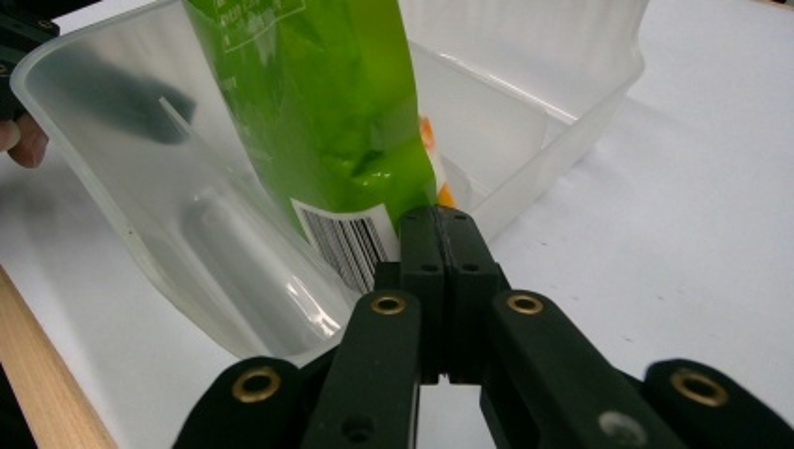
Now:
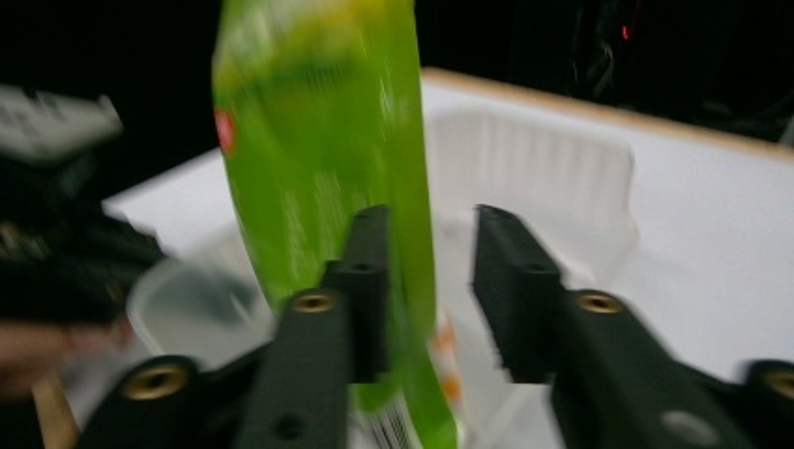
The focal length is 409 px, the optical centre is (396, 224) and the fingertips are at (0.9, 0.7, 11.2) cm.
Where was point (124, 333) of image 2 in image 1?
[28, 137]
